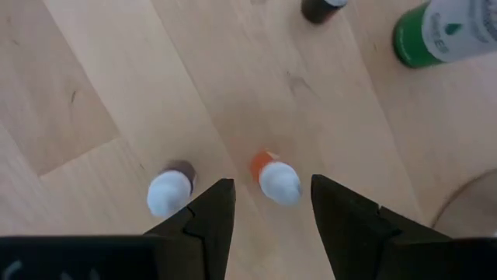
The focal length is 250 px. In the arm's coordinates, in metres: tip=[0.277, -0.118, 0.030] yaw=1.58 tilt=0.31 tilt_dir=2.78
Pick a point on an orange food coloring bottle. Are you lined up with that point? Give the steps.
Orange food coloring bottle: at (273, 178)
Going straight down, the gripper lands at: (274, 184)
Error right in the image ≈ -0.002 m
Error up in the image ≈ 0.003 m
Image right, in the arm's axes = (cos(yaw), sin(yaw)) = (cos(1.58), sin(1.58)) = (-0.009, 1.000)
Image up, in the arm's axes = (-sin(yaw), cos(yaw)) = (-1.000, -0.009)
Move = error right * image right + error up * image up = -0.002 * (-0.009, 1.000) + 0.003 * (-1.000, -0.009) = (-0.003, -0.002) m
Goal = tip + move = (0.277, -0.118) + (-0.003, -0.002) = (0.274, -0.120) m
Length of the move = sqrt((-0.003)^2 + (-0.002)^2) = 0.004 m
Lined up (within 0.02 m)? 0.004 < 0.02, so yes
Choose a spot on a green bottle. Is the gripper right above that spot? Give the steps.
Green bottle: at (439, 31)
Going straight down, the gripper lands at: (274, 184)
Error right in the image ≈ 0.080 m
Error up in the image ≈ 0.070 m
Image right, in the arm's axes = (cos(yaw), sin(yaw)) = (cos(1.58), sin(1.58)) = (-0.009, 1.000)
Image up, in the arm's axes = (-sin(yaw), cos(yaw)) = (-1.000, -0.009)
Move = error right * image right + error up * image up = 0.080 * (-0.009, 1.000) + 0.070 * (-1.000, -0.009) = (-0.071, 0.079) m
Goal = tip + move = (0.277, -0.118) + (-0.071, 0.079) = (0.206, -0.039) m
Length of the move = sqrt((-0.071)^2 + 0.079^2) = 0.106 m
Lined up (within 0.02 m)? 0.106 >= 0.02, so no
